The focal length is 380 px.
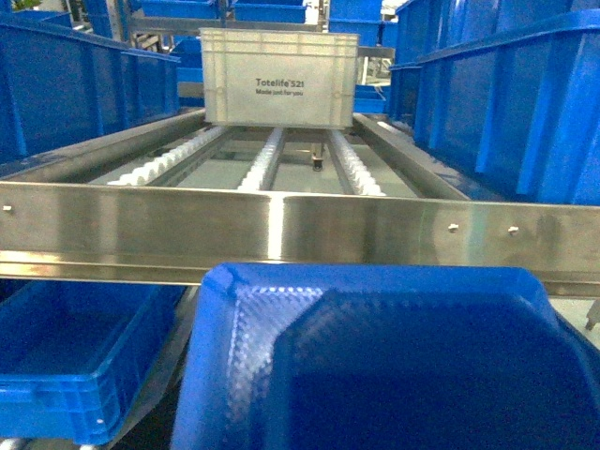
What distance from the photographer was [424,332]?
0.317ft

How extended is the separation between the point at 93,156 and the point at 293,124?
554mm

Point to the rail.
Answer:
(300, 235)

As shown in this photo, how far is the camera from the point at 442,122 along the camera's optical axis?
2.024 ft

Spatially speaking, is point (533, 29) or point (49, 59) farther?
point (49, 59)

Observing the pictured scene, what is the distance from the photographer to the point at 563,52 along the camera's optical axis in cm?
32.1

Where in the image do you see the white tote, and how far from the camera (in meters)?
[279,77], 0.925 meters

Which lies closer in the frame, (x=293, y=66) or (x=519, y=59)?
(x=519, y=59)

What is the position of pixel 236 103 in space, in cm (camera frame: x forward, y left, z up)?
(94.9, 17.9, 33.1)

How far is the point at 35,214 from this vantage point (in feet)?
1.114

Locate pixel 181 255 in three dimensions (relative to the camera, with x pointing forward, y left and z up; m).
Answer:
(0.350, 0.117, -0.019)

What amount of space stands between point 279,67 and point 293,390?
3.110 feet

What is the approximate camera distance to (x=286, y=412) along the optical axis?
7.6 centimetres

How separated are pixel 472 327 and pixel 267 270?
5.9 centimetres

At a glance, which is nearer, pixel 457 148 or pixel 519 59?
pixel 519 59

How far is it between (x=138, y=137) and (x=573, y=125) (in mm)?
620

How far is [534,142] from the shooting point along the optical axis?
1.162ft

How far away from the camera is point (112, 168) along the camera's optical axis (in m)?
0.572

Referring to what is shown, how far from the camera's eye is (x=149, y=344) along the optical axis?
0.870 m
